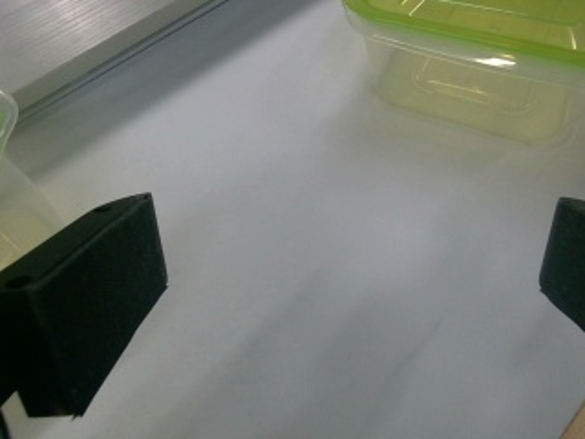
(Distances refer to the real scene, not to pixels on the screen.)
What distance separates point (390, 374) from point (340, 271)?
38mm

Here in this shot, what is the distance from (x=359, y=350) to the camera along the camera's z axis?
0.422 ft

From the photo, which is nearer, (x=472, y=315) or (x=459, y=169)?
(x=472, y=315)

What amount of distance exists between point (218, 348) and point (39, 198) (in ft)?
0.36

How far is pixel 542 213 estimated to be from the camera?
14.3cm

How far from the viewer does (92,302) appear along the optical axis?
2.92 inches

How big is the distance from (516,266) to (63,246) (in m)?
0.14

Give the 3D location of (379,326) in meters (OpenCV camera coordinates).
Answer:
(0.029, 0.036, 0.131)

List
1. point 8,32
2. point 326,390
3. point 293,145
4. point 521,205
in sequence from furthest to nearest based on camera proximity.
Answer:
point 8,32, point 293,145, point 521,205, point 326,390

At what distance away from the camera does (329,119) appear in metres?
0.18

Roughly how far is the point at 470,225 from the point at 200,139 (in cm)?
12.2

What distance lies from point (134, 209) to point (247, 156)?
0.09m

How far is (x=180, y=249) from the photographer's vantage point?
157 millimetres

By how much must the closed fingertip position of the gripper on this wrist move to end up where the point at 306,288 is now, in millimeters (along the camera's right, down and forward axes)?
(-14, 22, 32)

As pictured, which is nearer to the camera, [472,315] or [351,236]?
[472,315]

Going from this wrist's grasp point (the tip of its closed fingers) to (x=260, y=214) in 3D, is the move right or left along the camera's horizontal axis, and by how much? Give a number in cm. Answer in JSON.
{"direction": "left", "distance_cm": 3.2}

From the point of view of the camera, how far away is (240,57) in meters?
0.21

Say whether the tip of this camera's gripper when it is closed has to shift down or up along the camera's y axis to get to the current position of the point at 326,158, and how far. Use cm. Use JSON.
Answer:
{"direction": "up", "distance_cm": 2.8}

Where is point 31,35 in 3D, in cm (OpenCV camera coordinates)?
(-13.5, -9.6, 21.7)

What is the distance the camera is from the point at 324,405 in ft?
0.40

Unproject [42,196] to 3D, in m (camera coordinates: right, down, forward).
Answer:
(-0.107, -0.010, 0.180)

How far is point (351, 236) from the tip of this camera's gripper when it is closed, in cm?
4.0

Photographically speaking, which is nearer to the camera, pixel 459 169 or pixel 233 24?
pixel 459 169

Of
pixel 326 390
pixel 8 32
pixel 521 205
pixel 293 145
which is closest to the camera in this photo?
pixel 326 390

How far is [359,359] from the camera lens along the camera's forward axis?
0.13m

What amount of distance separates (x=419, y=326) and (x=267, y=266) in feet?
0.19

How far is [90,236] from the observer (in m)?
0.07
